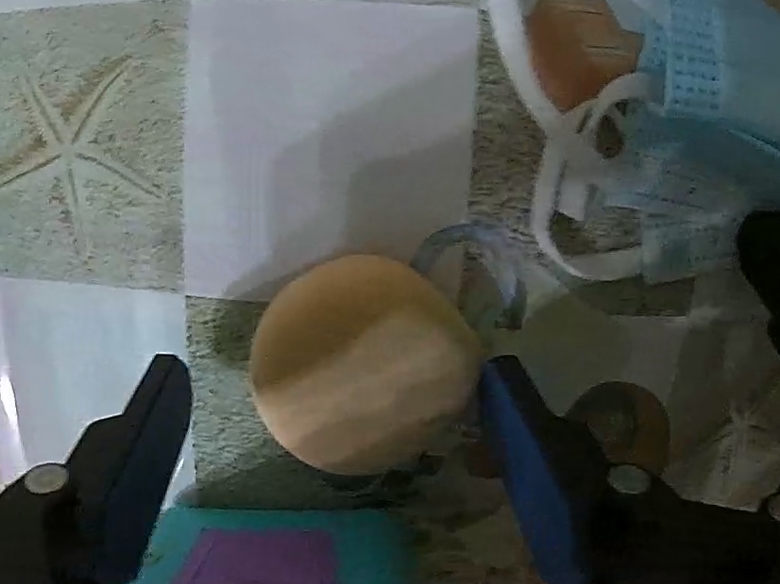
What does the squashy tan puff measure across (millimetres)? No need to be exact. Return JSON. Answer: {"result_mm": 40}
